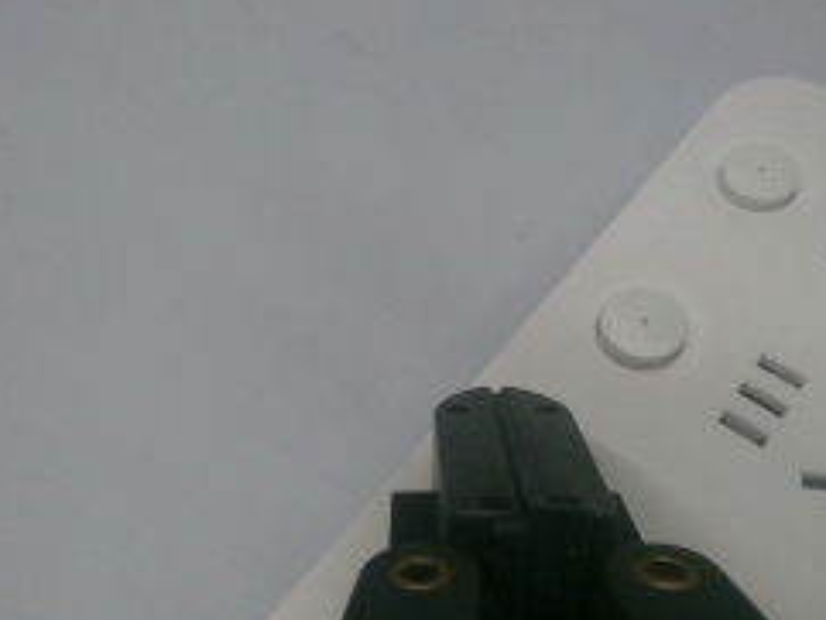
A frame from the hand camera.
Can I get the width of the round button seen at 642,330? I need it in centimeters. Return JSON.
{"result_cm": 1.5}

